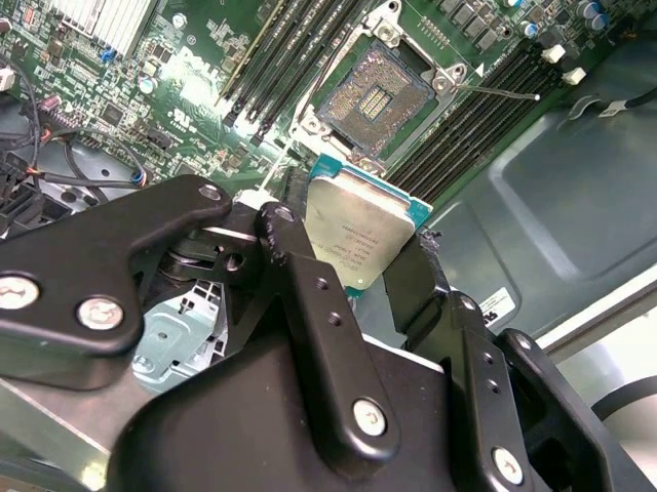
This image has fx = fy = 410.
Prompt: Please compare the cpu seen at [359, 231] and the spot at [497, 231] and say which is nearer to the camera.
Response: the cpu seen at [359, 231]

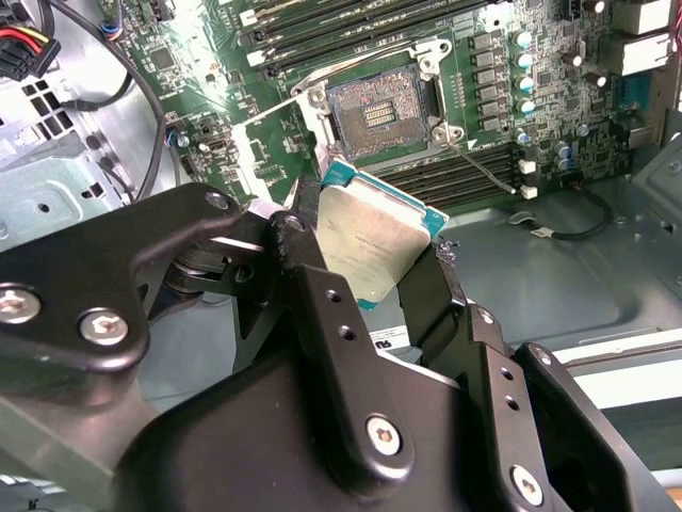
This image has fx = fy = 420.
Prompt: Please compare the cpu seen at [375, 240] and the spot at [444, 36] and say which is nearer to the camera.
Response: the cpu seen at [375, 240]

